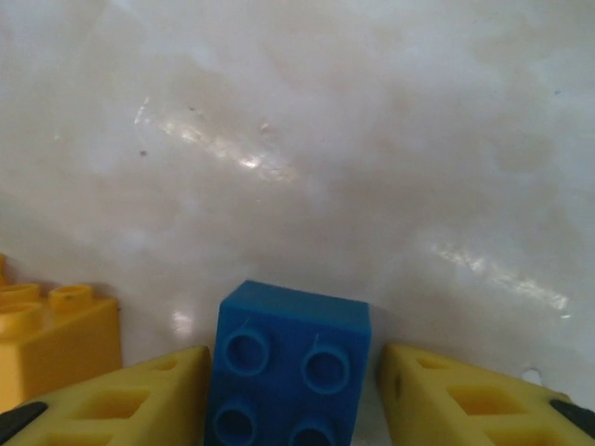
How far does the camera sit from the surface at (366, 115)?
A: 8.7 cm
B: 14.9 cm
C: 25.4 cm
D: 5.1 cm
A
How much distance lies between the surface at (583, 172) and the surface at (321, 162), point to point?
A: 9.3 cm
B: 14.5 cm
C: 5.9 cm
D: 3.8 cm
C
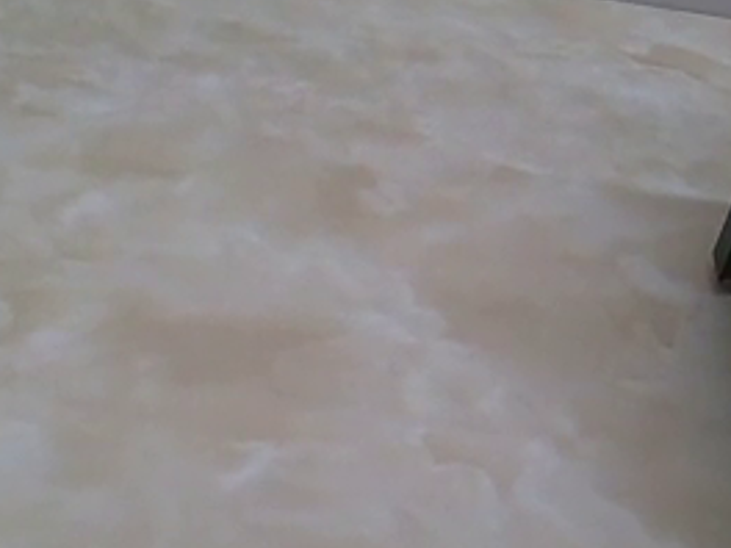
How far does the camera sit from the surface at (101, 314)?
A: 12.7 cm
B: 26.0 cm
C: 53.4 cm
B
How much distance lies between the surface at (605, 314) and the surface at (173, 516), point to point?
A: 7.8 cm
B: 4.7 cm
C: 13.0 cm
C
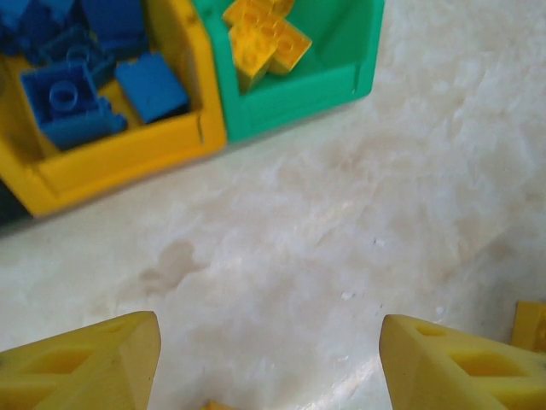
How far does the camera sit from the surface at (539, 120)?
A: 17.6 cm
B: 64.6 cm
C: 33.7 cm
C
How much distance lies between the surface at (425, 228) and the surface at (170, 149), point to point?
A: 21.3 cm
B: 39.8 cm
A
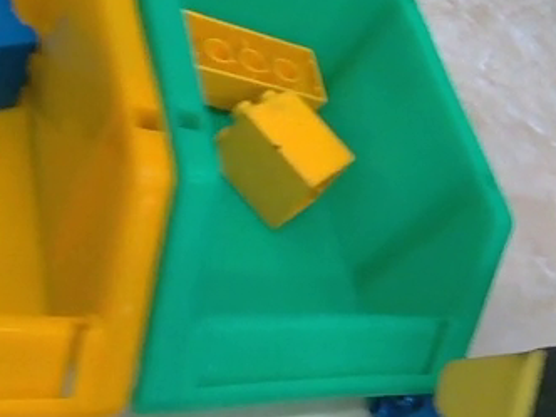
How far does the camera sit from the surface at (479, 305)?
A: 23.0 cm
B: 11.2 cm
A
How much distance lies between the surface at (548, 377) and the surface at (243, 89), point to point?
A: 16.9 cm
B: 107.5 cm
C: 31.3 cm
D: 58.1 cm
A
